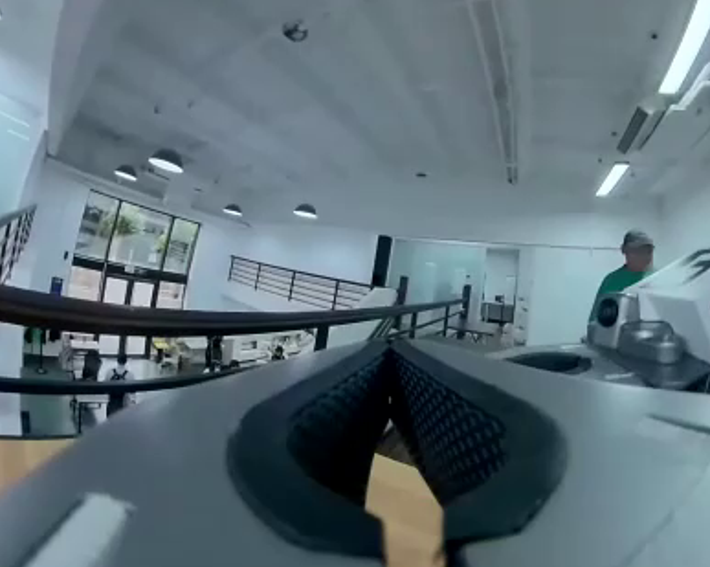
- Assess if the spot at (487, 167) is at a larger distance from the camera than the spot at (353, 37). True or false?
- true
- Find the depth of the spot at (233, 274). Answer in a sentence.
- In this image, the depth of the spot at (233, 274) is roughly 24.1 feet.
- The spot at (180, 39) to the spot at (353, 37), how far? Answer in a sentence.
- A string stretched from the spot at (180, 39) to the spot at (353, 37) would measure 7.6 feet.
